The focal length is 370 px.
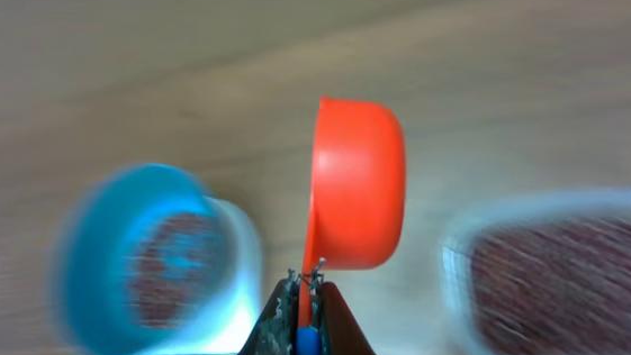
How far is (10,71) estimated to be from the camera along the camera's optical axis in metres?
0.529

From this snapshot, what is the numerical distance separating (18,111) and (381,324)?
2.280 feet

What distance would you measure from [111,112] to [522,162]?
0.550 m

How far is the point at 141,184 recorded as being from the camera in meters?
0.361

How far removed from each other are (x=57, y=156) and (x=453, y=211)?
1.860 feet

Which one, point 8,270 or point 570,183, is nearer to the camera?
point 570,183

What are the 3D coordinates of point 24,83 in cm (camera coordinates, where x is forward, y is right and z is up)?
(55.6, -45.0, 14.5)

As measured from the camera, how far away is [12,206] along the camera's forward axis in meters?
0.547

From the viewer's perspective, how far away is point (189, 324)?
33.6cm

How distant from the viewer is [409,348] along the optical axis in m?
0.315

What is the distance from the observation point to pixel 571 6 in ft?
1.221

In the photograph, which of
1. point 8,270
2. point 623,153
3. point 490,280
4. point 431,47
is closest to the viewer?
point 490,280

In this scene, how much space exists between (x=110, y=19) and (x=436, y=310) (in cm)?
49.1

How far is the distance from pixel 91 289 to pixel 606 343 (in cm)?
42.6

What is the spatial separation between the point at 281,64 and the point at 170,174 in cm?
21.9

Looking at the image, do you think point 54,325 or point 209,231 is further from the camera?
point 54,325

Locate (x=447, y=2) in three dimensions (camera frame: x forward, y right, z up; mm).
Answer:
(423, 156, 207)

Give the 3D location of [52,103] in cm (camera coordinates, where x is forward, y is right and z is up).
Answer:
(60.7, -44.3, 12.4)

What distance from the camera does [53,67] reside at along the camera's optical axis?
1.719ft

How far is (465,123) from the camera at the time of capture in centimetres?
36.7

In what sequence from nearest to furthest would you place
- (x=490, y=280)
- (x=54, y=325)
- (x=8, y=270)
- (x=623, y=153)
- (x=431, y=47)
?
(x=490, y=280), (x=623, y=153), (x=431, y=47), (x=54, y=325), (x=8, y=270)

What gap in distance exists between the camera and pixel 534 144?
338 millimetres

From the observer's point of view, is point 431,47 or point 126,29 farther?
point 126,29
